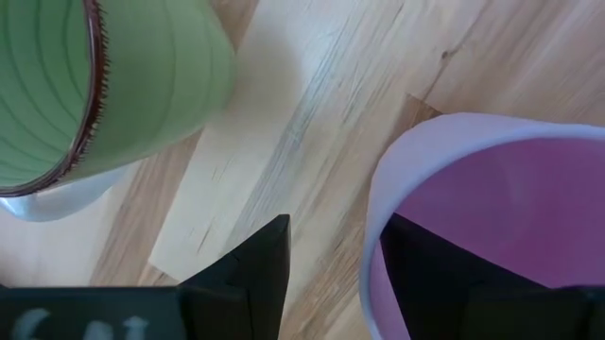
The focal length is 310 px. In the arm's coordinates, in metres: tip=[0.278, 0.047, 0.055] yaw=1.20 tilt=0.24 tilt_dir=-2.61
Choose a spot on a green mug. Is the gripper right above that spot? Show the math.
Green mug: at (116, 65)
Going straight down, the gripper lands at: (346, 183)
Offset right in the image ≈ -0.050 m
Offset up in the image ≈ 0.051 m
Image right, in the arm's axes = (cos(yaw), sin(yaw)) = (cos(1.20), sin(1.20)) = (0.362, 0.932)
Image up, in the arm's axes = (-sin(yaw), cos(yaw)) = (-0.932, 0.362)
Move = offset right × image right + offset up × image up = -0.050 × (0.362, 0.932) + 0.051 × (-0.932, 0.362) = (-0.066, -0.028) m
Goal = tip + move = (0.278, 0.047) + (-0.066, -0.028) = (0.212, 0.019) m
Length of the move = √((-0.066)² + (-0.028)²) = 0.072 m
Lined up (within 0.02 m)? 0.072 ≥ 0.02, so no
